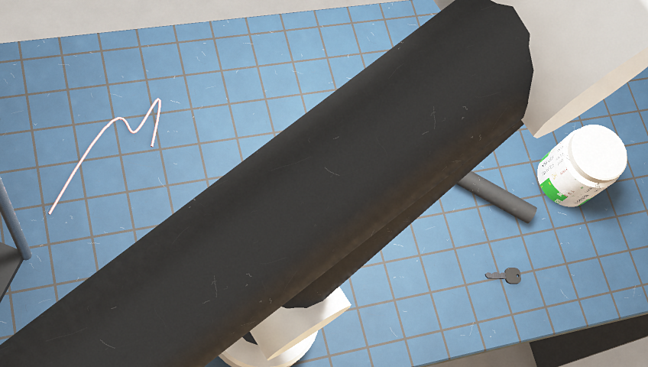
From the camera, how far is point x=638, y=84? [m] Just the number.
Answer: 1.243
how far away is the key seen at x=507, y=275 from the jar seen at x=582, y=165
[m] Just the number.
Answer: 0.170
Point x=624, y=127 is how far from point x=625, y=67? [m] Just the number.
Answer: 0.809
How far off is point x=625, y=67 from whoever took this picture? [m] Just the number.
Answer: 0.449
I'd like the distance from the camera to the jar seen at x=582, y=165. [m] Just the number.
Answer: 1.052
